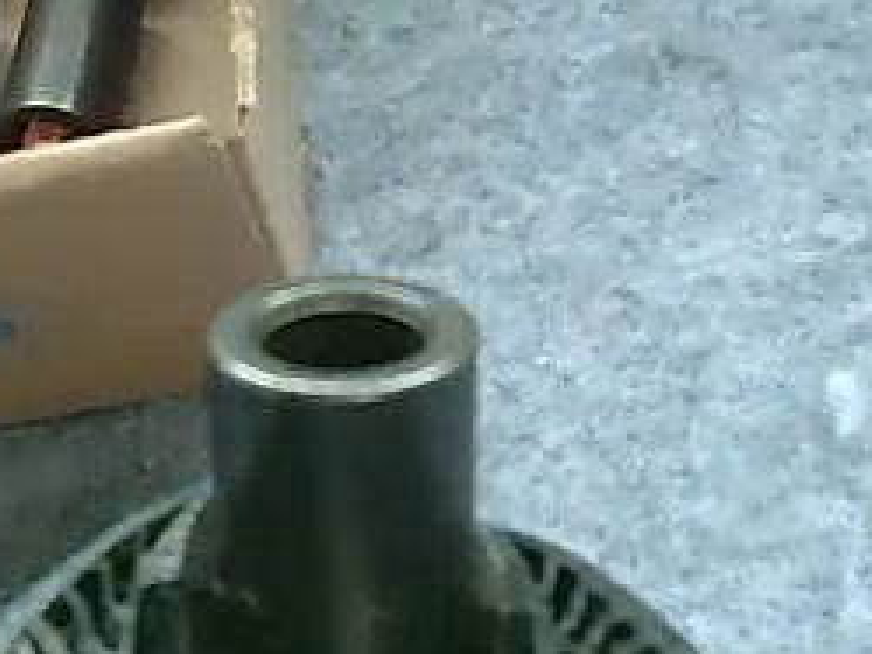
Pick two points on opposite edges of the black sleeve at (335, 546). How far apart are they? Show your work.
Actual span ~ 2.0 cm
Edges: (192, 565), (483, 527)
Span in the image = sqrt((483 - 192)**2 + (565 - 527)**2) = 293 px
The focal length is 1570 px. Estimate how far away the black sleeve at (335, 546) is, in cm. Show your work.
Distance = focal length * actual span / span in the image = 1570 * 2.0 / 293 = 10.7 cm
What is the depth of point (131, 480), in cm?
21.4
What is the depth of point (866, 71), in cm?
23.4
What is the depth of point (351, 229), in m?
0.233
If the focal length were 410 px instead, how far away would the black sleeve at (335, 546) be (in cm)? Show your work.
Distance = focal length * actual span / span in the image = 410 * 2.0 / 293 = 2.8 cm
